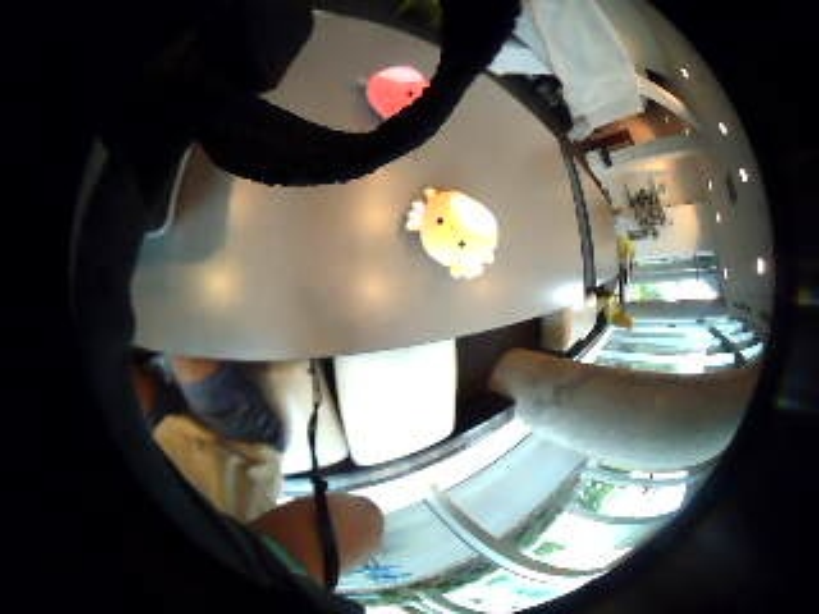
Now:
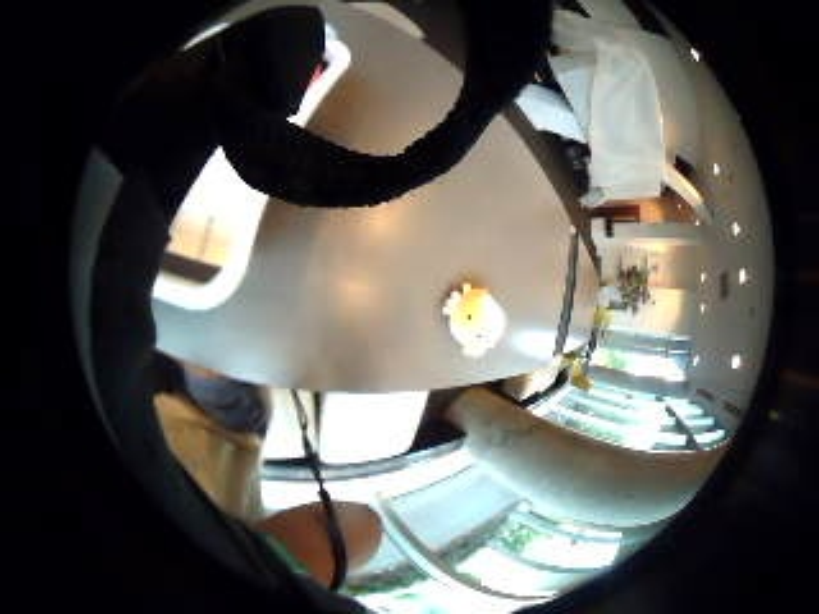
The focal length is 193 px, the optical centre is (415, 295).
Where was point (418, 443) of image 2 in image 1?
[463, 422]
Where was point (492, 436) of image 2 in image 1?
[543, 396]
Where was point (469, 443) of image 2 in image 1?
[520, 410]
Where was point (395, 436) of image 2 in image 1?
[429, 417]
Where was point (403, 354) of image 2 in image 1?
[367, 286]
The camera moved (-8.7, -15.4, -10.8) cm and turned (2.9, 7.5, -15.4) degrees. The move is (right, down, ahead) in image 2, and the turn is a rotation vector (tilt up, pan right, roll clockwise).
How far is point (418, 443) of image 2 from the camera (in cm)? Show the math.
Same point in image 1: (463, 422)
Lens distortion: too large to triangulate
Depth ≈ 107.6 cm
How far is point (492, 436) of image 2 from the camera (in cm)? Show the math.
Same point in image 1: (543, 396)
Lens distortion: too large to triangulate
Depth ≈ 105.5 cm
